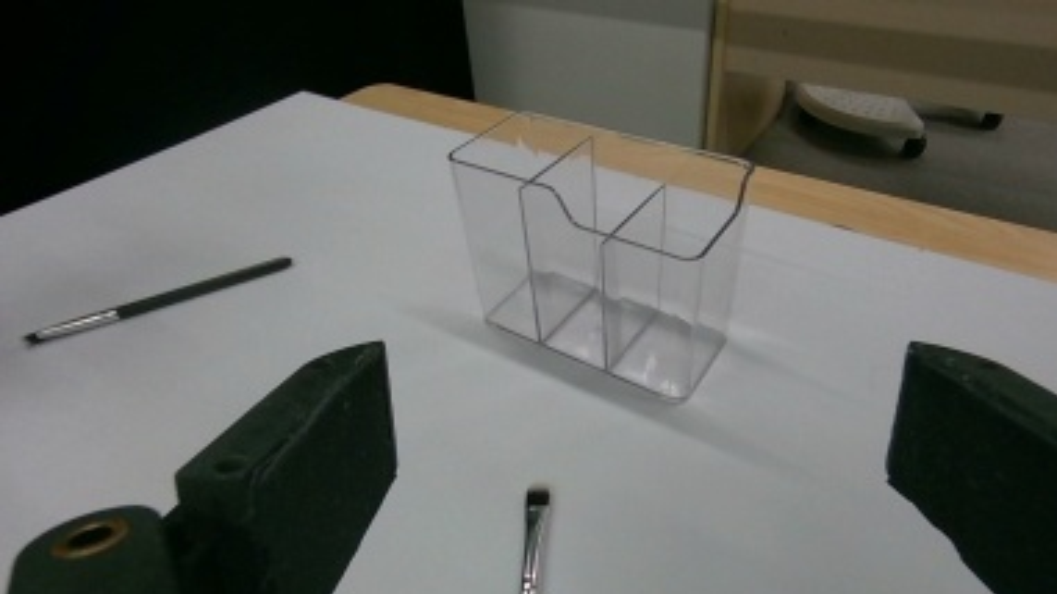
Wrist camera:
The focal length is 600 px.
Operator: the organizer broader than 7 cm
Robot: yes
